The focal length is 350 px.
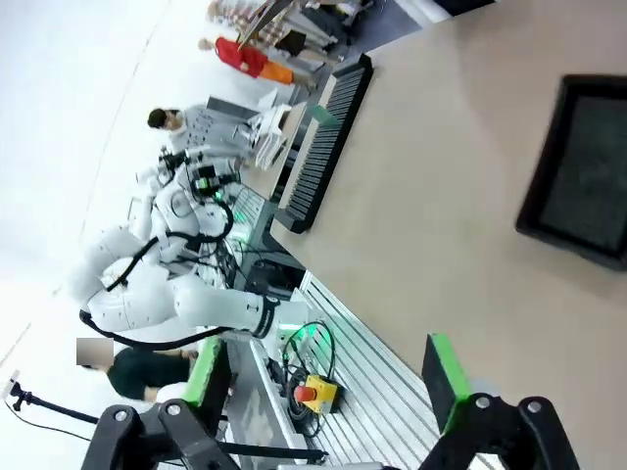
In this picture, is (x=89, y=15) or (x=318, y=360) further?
(x=89, y=15)

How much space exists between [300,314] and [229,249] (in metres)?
1.26

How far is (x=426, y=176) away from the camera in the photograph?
52.4 centimetres

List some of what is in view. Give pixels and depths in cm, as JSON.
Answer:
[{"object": "rack", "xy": [323, 147], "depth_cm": 89.3}, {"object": "tray", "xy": [582, 172], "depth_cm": 26.9}]

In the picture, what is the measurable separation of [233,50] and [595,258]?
4.43 metres

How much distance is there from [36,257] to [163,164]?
4.56m

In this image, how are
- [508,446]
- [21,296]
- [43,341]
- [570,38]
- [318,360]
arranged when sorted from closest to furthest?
[508,446]
[570,38]
[318,360]
[43,341]
[21,296]

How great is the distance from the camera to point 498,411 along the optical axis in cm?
8.8

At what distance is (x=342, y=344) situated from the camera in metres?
0.86

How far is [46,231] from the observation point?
4.43 meters

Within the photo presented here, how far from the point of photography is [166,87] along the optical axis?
176.58 inches

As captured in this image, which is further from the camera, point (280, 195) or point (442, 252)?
point (280, 195)

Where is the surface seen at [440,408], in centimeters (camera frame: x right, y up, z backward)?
(4.3, -5.7, -10.7)

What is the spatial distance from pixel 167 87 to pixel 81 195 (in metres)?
2.08

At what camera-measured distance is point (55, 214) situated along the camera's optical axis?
4424mm

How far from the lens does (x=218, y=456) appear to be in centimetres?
8.3

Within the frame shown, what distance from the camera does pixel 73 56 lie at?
146.64 inches

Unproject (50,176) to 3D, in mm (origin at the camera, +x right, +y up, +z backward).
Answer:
(-4005, 1004, -4212)
